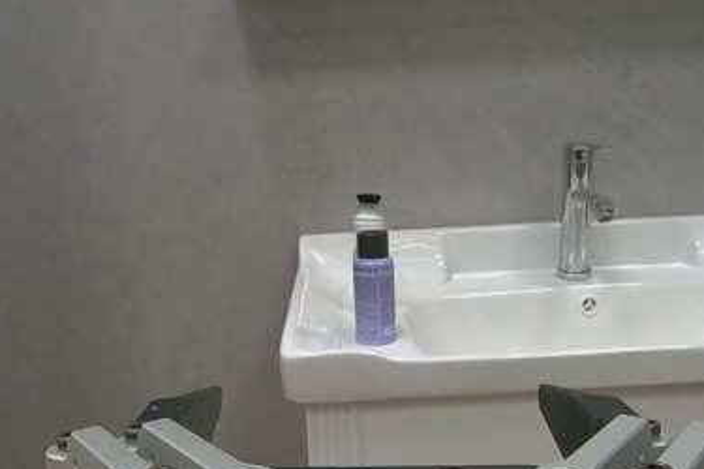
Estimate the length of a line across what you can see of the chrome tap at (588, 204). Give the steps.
Physical span ≈ 19.4 cm
Edges: (584, 279), (592, 144)
Span in the image = √((592 - 584)² + (279 - 144)²) = 135 px
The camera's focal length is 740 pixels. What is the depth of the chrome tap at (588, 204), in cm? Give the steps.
Distance from the camera = focal length · physical span / span in the image = 740 · 19.4 / 135 = 106.3 cm
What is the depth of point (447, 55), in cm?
107.9
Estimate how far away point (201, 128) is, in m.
1.090
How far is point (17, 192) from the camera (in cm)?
110.0
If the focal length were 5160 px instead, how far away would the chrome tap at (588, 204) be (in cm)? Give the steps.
Distance from the camera = focal length · physical span / span in the image = 5160 · 19.4 / 135 = 741.5 cm
